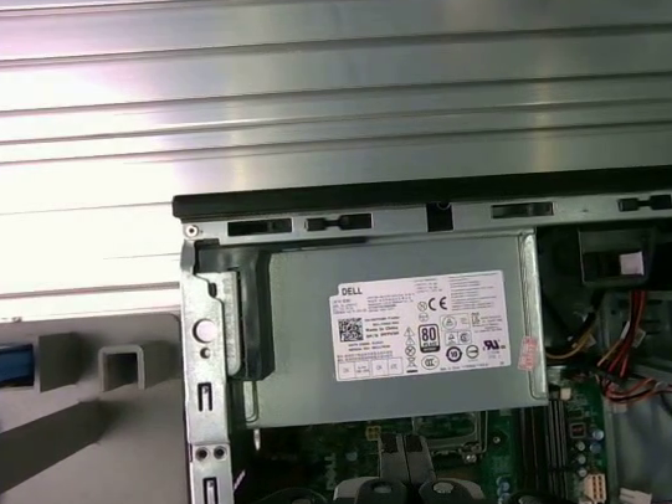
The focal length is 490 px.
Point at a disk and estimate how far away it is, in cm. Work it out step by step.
Position in the image: (0, 369)
Opposite edges: (2, 346), (5, 386)
Span in the image = sqrt((5 - 2)^2 + (386 - 346)^2) = 40 px
Actual span ≈ 2.5 cm
Depth = focal length * actual span / span in the image = 490 * 2.5 / 40 = 30.6 cm
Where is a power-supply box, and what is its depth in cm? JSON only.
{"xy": [396, 324], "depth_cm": 21.6}
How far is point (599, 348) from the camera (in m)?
0.355
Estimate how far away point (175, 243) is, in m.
0.372
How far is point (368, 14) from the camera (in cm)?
38.3
